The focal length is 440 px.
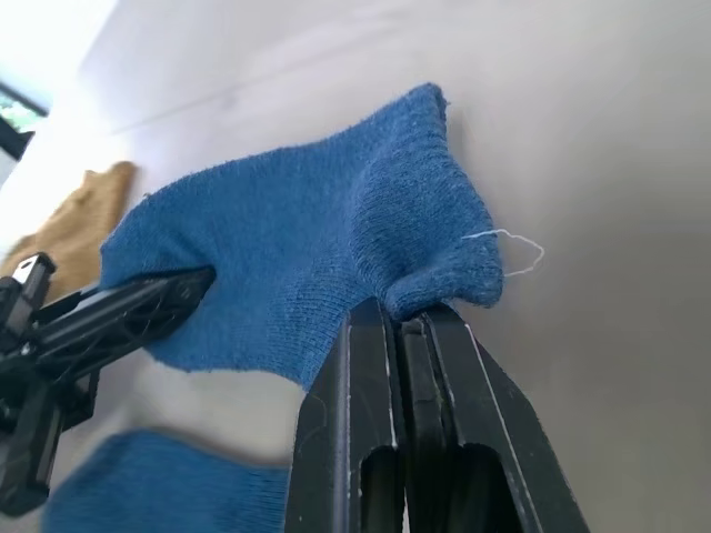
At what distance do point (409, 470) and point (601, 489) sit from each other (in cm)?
5.8

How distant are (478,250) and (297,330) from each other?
0.206 ft

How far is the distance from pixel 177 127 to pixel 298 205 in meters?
0.217

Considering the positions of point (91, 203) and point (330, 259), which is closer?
point (330, 259)

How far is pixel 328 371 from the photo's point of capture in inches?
2.69

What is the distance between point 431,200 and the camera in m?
0.101

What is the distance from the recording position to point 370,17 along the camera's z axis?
223 mm

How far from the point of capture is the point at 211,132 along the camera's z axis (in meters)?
0.277

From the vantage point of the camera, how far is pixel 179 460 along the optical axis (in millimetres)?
151

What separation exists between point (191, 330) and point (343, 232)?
0.080 m

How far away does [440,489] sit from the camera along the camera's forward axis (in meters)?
0.060

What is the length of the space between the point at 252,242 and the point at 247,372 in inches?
1.98

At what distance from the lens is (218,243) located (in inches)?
6.41

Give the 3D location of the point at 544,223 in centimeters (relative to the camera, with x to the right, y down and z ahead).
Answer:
(5.4, -1.2, 12.0)

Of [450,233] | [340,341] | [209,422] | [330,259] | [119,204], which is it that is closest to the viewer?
[340,341]

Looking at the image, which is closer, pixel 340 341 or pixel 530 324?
pixel 340 341

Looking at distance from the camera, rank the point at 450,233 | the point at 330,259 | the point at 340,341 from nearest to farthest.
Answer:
1. the point at 340,341
2. the point at 450,233
3. the point at 330,259

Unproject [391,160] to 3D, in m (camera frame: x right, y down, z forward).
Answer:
(0.011, -0.027, 0.112)

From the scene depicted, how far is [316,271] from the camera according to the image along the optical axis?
0.426ft

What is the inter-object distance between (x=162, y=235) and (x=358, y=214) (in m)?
0.090

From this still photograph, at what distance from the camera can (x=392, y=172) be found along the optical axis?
0.360 ft

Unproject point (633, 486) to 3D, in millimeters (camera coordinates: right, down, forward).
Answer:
(58, 46, 89)

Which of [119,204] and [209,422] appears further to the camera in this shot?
[119,204]
